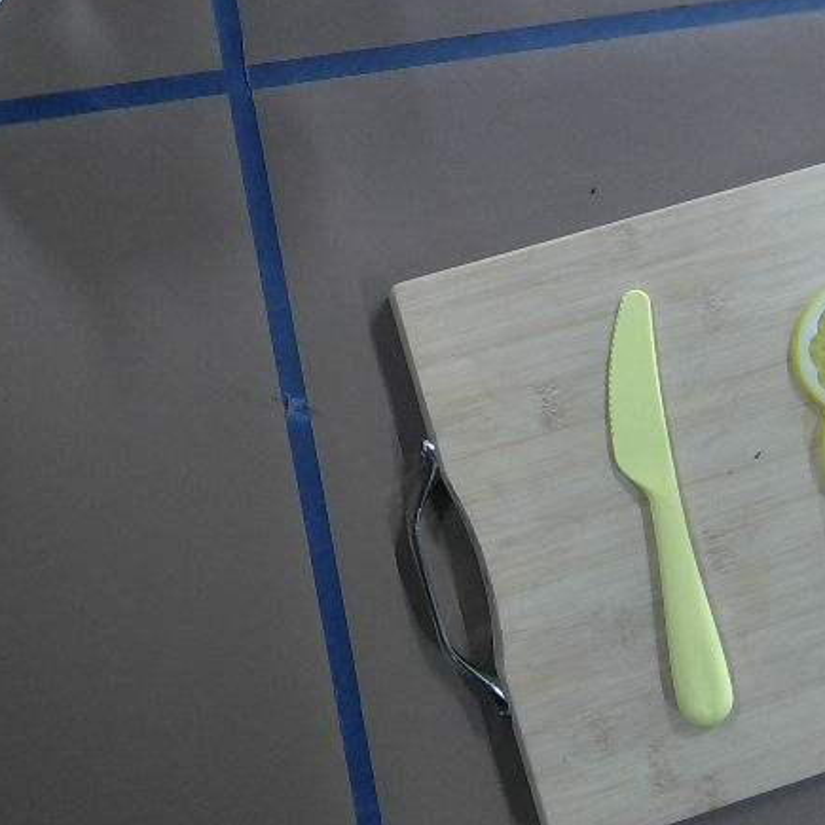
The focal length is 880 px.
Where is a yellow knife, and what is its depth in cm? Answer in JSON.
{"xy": [636, 403], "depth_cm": 35.5}
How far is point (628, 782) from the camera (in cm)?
35.5
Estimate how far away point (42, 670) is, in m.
0.345
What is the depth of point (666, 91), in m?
0.373
